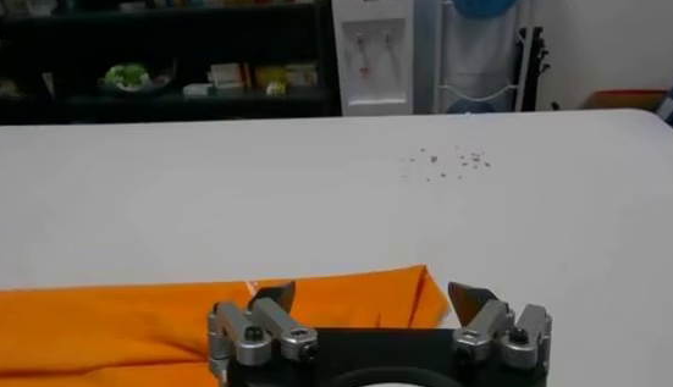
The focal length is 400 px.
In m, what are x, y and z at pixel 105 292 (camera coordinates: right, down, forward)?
(-0.218, 0.094, 0.386)

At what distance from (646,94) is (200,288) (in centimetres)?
214.4

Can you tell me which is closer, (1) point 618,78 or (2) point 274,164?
(2) point 274,164

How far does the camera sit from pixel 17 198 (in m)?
0.56

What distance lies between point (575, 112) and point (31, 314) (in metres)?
0.73

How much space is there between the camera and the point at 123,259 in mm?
427

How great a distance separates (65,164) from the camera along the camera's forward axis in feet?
2.10

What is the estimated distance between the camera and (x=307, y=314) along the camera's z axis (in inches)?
13.21

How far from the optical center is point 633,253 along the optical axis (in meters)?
0.35

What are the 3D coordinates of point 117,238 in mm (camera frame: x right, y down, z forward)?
(-246, 51, 460)

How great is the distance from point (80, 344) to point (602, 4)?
2083mm

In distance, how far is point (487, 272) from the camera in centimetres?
35.6

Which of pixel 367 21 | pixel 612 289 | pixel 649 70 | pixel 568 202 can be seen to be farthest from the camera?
pixel 649 70

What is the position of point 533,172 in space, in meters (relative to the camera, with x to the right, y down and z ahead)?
(0.244, -0.026, 0.485)

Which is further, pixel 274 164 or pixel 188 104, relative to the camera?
pixel 188 104

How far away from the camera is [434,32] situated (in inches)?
70.91

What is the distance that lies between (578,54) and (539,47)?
0.24 meters

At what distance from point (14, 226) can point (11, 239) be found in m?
0.03

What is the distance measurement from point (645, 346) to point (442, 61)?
1.77 m

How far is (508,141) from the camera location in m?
0.56

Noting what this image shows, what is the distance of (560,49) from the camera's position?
1.76m

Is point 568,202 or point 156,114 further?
point 156,114

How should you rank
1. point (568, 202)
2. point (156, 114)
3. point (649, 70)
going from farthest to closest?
1. point (156, 114)
2. point (649, 70)
3. point (568, 202)
